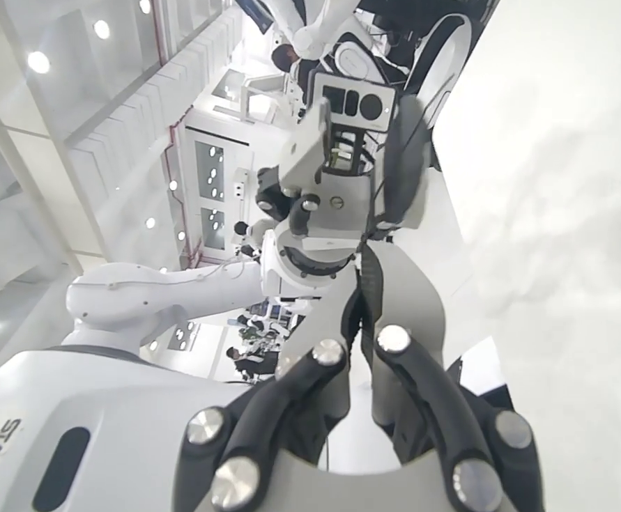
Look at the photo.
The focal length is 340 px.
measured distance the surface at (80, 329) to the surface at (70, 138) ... 5.46 m
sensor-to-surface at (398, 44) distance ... 2.05 m
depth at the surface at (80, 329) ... 0.50 m
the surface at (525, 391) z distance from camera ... 0.21 m
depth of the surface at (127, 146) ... 5.45 m
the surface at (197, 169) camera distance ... 6.43 m
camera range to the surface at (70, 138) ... 4.89 m
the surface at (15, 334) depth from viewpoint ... 4.99 m
